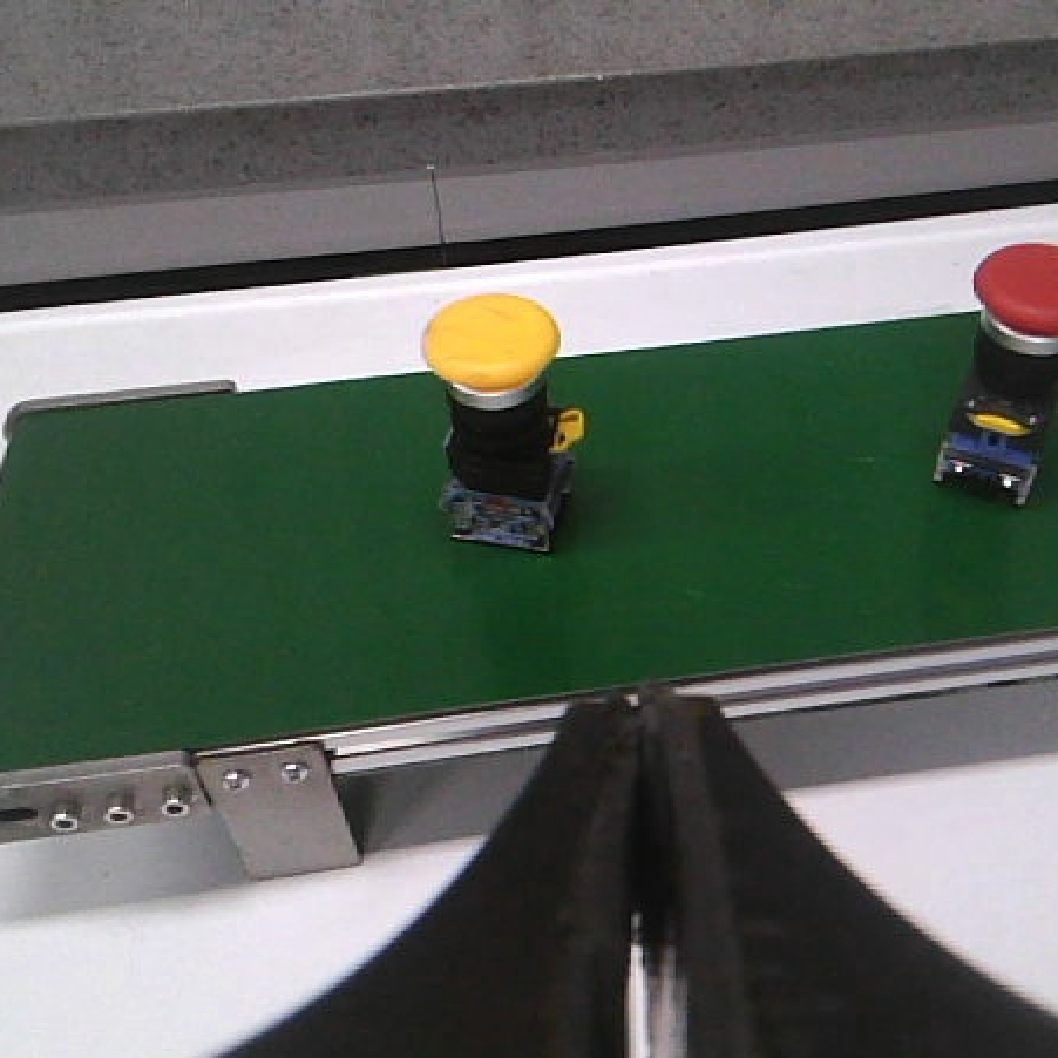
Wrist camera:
the yellow button located at (x=493, y=341) grasp width: 1.4 inches
dist the yellow button located at (x=493, y=341) to the red mushroom-cap button located at (x=1040, y=292): 6.1 inches
depth of the red mushroom-cap button located at (x=1040, y=292): 12.9 inches
depth reading for the yellow button located at (x=493, y=341): 12.2 inches
